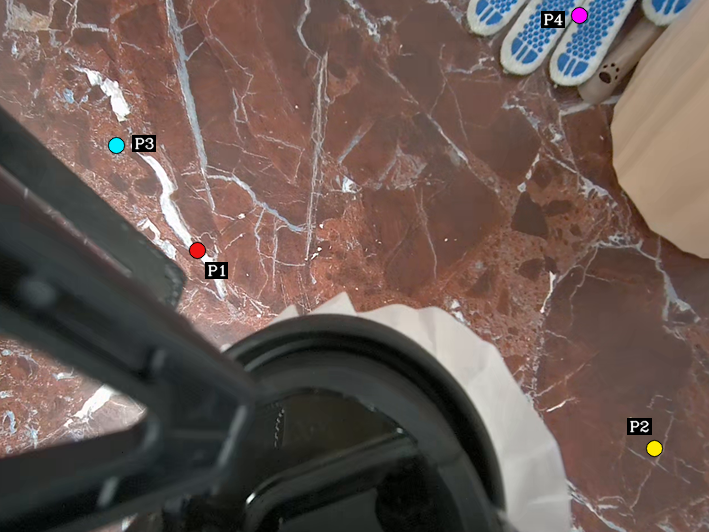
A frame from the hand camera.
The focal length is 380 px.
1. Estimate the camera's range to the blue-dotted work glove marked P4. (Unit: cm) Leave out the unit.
29
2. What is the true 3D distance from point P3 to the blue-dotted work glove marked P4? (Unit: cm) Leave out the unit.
34
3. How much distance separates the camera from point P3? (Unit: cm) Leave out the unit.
27
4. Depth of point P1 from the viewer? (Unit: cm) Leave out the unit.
27
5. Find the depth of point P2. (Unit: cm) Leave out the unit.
27
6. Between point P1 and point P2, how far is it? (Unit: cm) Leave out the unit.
34
